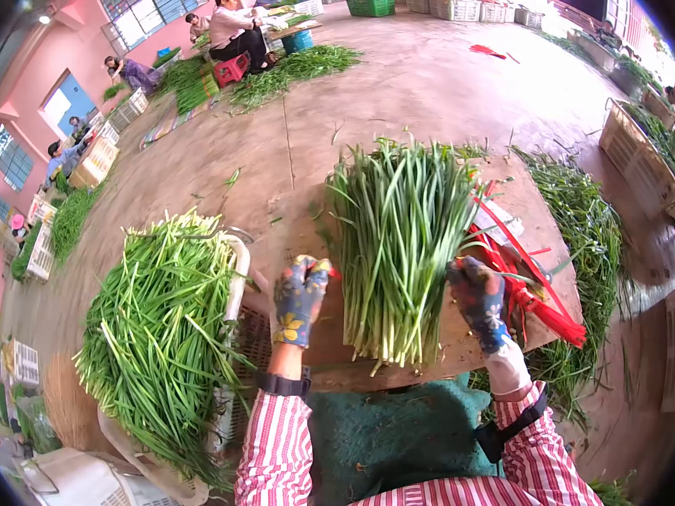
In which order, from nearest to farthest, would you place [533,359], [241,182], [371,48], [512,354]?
[512,354]
[533,359]
[241,182]
[371,48]

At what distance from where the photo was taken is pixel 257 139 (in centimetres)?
126.0

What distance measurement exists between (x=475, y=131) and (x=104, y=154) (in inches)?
113.23

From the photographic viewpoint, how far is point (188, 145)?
4.672ft

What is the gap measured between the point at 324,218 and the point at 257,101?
4.823 ft

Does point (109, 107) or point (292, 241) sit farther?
point (109, 107)

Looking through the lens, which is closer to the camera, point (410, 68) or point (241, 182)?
point (241, 182)

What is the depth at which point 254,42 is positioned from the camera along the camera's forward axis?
1485 mm

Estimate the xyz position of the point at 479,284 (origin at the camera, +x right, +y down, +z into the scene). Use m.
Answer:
(0.179, 0.039, 0.291)

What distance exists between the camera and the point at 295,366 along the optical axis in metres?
0.30

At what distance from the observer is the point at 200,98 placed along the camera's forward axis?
1594 millimetres

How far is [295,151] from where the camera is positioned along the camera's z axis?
1171 mm

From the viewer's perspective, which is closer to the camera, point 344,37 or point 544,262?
point 544,262

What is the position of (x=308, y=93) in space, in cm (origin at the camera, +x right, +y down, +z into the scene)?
(-17.8, -100.6, 140.2)

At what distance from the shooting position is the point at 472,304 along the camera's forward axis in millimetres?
290

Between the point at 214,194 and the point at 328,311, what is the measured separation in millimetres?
973

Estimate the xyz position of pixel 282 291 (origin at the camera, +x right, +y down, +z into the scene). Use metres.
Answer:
(-0.072, 0.050, 0.332)

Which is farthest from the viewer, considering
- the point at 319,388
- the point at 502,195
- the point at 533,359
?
the point at 533,359

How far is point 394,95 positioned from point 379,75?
297mm

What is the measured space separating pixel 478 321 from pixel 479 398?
188 millimetres

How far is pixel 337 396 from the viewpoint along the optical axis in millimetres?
362

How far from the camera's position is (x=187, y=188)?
1.22 meters

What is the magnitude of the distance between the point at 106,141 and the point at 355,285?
2717 millimetres
